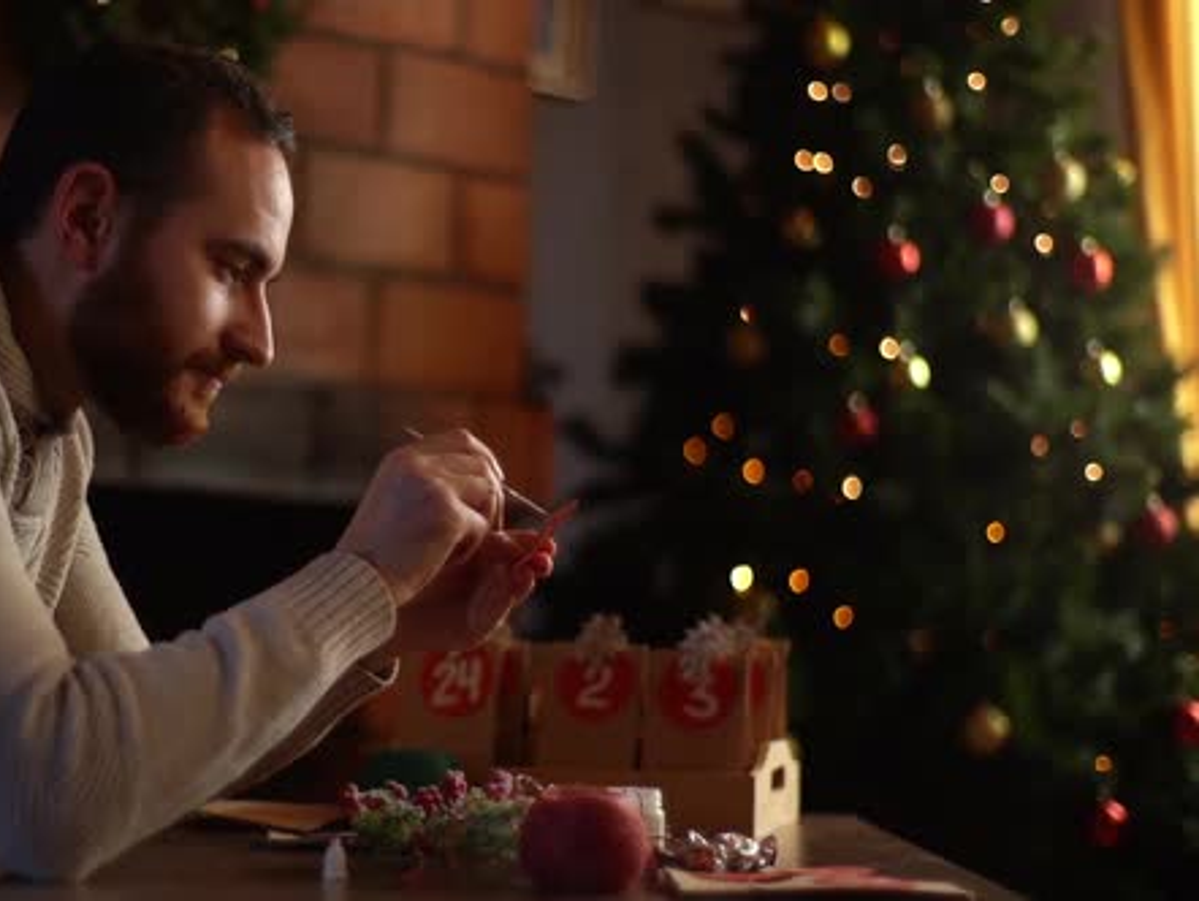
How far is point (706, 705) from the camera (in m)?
1.681
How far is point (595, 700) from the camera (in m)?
1.729
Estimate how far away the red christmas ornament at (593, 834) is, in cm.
112.4
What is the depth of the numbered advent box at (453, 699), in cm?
179.6
